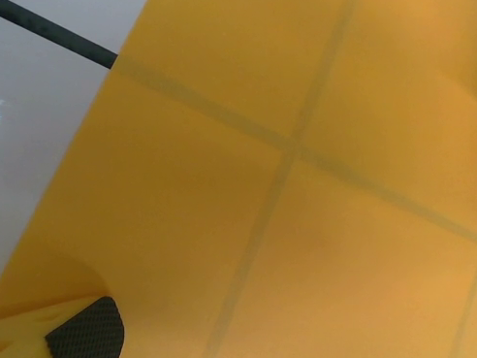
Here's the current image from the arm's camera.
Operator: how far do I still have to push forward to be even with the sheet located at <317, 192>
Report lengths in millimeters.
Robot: Around 35mm.
